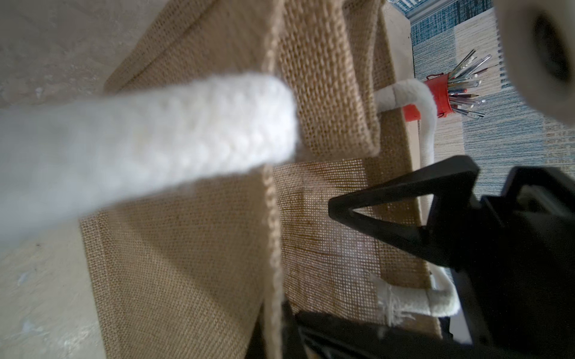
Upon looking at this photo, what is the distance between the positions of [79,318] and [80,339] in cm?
1.7

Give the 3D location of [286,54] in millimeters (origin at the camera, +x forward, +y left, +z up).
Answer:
(59, -1, 34)

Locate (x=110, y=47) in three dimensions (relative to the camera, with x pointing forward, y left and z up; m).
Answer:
(0.183, 0.157, 0.114)

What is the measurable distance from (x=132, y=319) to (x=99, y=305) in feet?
0.119

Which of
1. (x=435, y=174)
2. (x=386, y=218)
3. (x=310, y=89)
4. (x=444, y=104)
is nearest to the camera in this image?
(x=310, y=89)

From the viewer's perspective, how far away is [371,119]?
6.7 cm

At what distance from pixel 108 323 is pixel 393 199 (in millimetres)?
260

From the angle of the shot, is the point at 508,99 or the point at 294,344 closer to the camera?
the point at 294,344

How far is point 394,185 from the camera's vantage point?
0.121m

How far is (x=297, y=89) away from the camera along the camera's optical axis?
61 millimetres

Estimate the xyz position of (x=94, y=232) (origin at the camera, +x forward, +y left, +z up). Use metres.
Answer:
(0.177, 0.167, -0.045)

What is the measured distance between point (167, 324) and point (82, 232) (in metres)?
0.110

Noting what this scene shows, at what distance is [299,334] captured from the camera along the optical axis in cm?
6.5

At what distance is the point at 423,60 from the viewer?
682 millimetres

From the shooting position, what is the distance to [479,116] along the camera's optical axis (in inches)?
22.81

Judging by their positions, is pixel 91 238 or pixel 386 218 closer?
pixel 386 218

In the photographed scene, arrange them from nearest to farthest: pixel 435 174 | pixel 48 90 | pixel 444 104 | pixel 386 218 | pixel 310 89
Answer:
pixel 310 89 < pixel 435 174 < pixel 386 218 < pixel 48 90 < pixel 444 104

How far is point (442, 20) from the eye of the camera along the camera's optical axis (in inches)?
24.81

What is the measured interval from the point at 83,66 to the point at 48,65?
0.068ft

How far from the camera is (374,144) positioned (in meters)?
0.069

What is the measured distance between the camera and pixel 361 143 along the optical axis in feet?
0.222

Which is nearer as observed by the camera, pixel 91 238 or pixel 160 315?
pixel 160 315

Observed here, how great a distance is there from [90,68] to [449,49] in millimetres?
879
